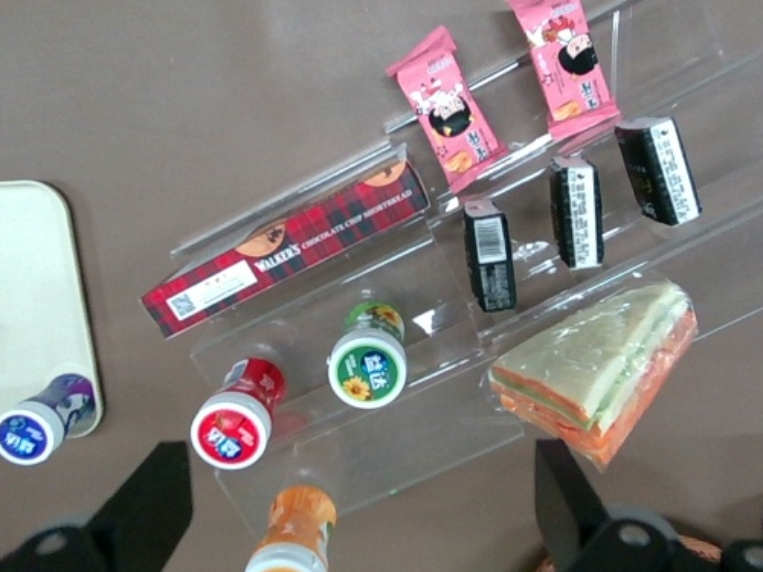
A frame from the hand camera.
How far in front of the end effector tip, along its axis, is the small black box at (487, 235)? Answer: 26.3cm
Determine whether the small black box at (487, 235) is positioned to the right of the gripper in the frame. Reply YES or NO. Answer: YES
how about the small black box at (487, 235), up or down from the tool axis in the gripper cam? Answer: Up
